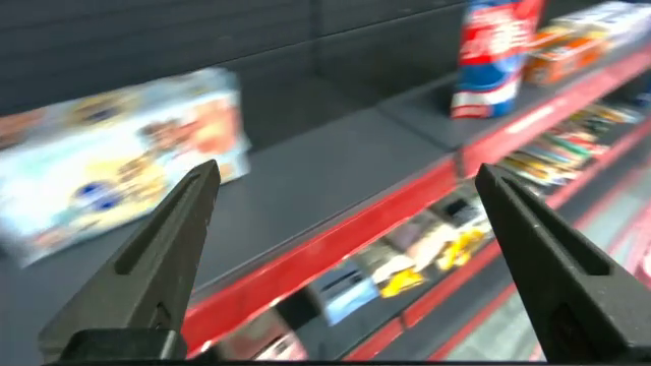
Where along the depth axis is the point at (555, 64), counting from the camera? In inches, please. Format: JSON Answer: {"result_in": 19.9}
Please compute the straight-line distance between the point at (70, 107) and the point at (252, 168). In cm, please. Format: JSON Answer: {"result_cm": 18.1}
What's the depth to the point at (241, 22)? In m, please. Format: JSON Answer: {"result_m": 0.490}
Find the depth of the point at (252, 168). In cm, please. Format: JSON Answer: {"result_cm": 39.7}
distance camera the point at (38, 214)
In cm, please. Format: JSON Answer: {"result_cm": 27.7}
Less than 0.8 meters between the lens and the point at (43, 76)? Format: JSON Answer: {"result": true}
